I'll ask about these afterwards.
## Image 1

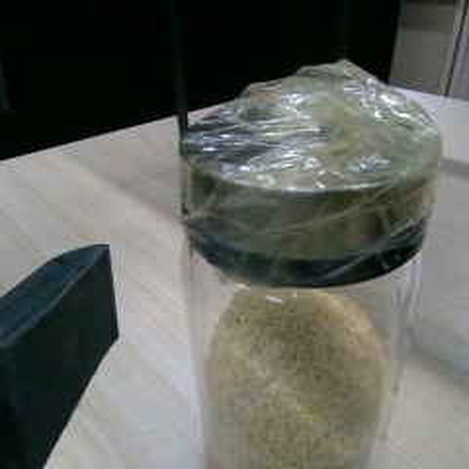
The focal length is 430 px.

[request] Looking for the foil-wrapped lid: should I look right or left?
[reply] right
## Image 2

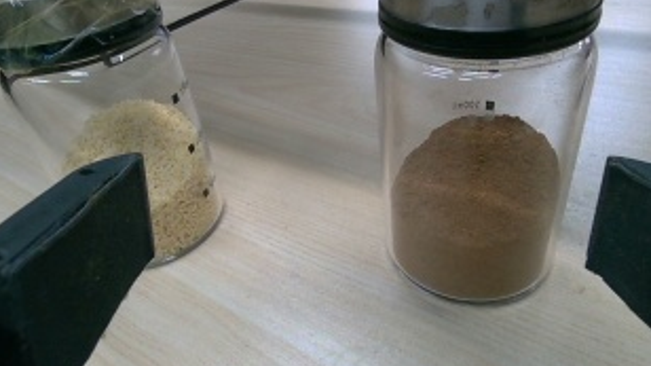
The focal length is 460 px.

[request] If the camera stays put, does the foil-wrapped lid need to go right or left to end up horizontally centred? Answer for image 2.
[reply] right
